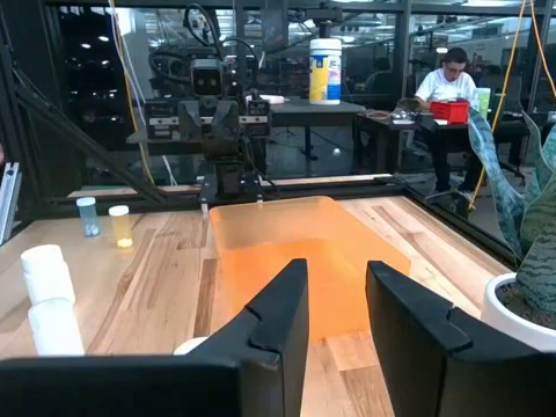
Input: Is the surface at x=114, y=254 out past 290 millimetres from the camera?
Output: Yes
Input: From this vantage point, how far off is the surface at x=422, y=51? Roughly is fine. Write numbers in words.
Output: Three thousand three hundred nineteen millimetres
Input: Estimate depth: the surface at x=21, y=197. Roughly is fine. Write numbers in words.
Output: Seven hundred two millimetres
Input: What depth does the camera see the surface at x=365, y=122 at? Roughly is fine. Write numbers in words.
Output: Two thousand seven hundred eighteen millimetres
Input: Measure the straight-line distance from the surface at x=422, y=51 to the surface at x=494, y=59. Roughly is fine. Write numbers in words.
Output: Six hundred seventy-nine millimetres
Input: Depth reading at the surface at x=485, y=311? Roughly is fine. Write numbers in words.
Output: Three hundred one millimetres
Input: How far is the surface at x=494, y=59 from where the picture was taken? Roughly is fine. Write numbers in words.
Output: Three thousand two hundred ninety-six millimetres
